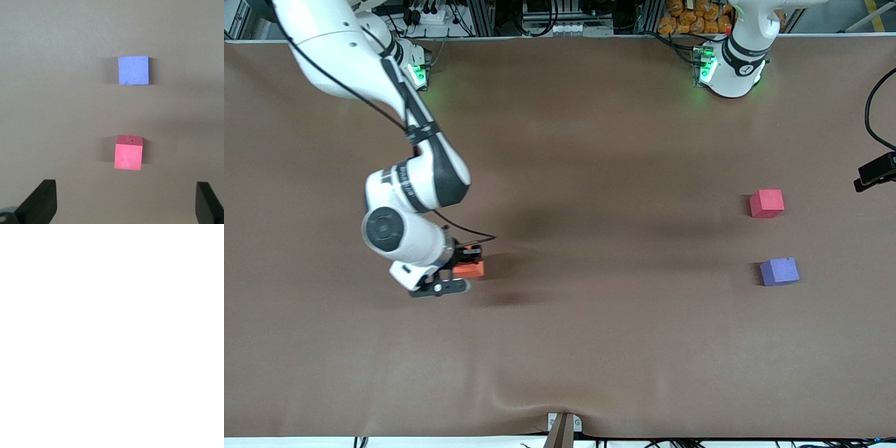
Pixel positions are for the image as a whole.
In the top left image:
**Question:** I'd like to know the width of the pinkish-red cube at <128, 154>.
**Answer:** 61 mm

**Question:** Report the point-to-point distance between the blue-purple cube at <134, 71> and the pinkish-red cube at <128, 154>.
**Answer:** 183 mm

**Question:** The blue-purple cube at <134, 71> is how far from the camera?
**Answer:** 491 mm

